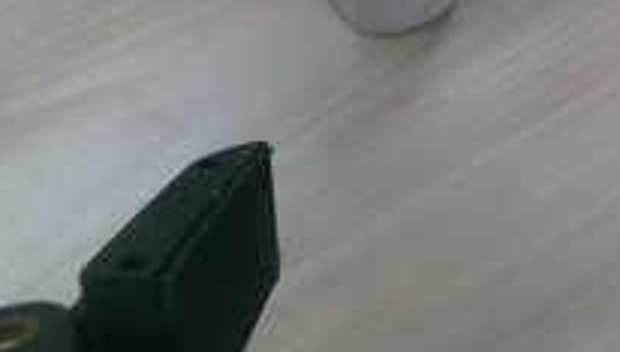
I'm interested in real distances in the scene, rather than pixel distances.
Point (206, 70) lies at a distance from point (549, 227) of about 11.3 centimeters.
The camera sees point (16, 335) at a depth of 6.9 centimeters.
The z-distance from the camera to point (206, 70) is 19.7 centimeters.
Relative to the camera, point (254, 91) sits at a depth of 19.7 centimeters.
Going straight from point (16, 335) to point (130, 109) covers 13.3 centimeters.
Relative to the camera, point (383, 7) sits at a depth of 17.8 centimeters.
